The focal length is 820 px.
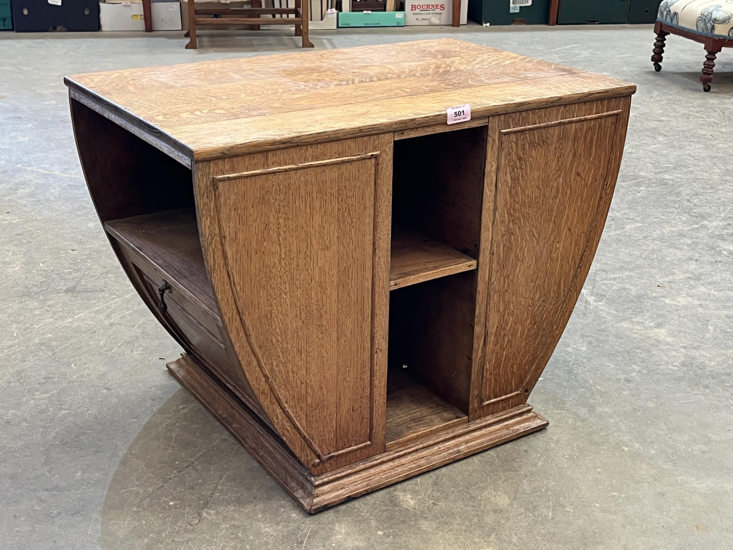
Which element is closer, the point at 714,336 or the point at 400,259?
the point at 400,259

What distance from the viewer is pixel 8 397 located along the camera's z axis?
218 centimetres

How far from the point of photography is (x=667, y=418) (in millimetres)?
2135

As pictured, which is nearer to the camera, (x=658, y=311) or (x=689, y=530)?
(x=689, y=530)

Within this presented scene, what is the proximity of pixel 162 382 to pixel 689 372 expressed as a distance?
148 cm

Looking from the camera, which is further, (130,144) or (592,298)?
(592,298)

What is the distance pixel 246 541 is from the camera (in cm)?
171

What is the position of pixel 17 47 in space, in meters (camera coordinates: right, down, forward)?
(-2.68, -1.74, 6.30)

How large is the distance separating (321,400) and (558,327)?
0.64 m

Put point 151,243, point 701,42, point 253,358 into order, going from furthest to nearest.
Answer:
point 701,42
point 151,243
point 253,358

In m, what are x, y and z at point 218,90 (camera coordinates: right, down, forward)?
(-0.32, -0.40, 1.78)

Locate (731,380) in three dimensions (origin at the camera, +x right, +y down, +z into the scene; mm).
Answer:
(1025, 295, 2307)

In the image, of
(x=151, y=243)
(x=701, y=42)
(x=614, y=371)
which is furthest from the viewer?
(x=701, y=42)

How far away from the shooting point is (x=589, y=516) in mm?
1793

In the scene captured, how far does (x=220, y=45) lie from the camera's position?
6473mm

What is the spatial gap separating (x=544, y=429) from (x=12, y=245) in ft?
6.82

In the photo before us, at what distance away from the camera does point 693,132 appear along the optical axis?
4559 millimetres

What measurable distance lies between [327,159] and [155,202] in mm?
735

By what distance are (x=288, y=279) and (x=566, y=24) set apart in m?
6.78

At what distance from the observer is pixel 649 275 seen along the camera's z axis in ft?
9.59

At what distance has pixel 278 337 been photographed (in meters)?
1.62

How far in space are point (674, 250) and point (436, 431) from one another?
1584 millimetres

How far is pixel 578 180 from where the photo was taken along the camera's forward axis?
6.06ft
